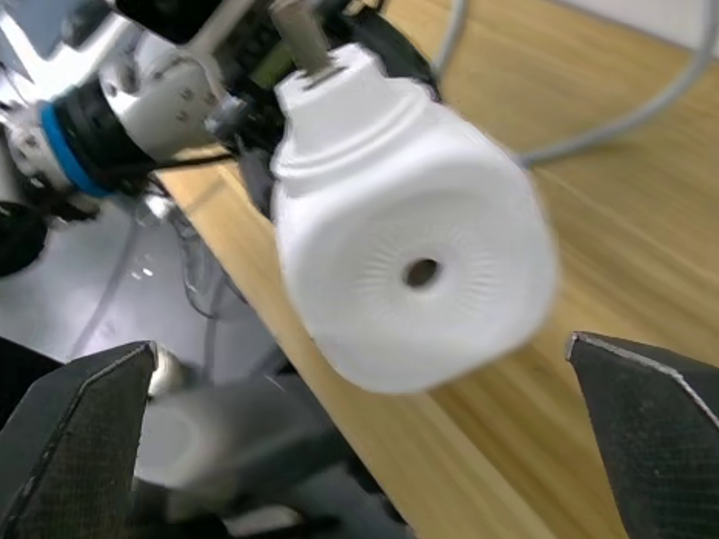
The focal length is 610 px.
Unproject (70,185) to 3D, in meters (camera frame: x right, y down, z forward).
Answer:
(-0.156, -0.045, 0.312)

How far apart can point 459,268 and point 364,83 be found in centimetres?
4.4

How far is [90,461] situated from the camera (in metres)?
0.071

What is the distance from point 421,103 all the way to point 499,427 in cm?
22.0

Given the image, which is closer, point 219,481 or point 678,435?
point 678,435

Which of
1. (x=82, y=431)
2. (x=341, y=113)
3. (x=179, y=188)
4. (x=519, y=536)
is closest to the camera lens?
(x=82, y=431)

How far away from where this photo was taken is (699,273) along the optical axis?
0.297m

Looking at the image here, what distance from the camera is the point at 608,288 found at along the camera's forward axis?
313 millimetres

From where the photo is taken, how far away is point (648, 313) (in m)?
0.299

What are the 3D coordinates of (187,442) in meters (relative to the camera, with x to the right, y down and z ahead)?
(-0.127, 0.128, 0.427)

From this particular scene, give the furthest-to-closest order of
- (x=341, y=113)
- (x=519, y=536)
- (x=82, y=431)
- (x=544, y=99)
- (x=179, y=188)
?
1. (x=179, y=188)
2. (x=544, y=99)
3. (x=519, y=536)
4. (x=341, y=113)
5. (x=82, y=431)

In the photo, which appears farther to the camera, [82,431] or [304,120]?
[304,120]

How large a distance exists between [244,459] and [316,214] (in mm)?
354

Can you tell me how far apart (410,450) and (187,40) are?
0.226m

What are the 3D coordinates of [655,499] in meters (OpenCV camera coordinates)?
(0.039, 0.030, 0.080)

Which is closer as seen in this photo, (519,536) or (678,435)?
(678,435)

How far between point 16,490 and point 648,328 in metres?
0.296

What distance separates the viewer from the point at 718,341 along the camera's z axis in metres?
0.282

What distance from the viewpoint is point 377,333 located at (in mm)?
136

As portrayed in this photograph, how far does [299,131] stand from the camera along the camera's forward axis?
12.3 cm

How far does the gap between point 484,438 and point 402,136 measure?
0.731 ft

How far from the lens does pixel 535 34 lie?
411 mm

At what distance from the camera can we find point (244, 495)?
1.474 ft
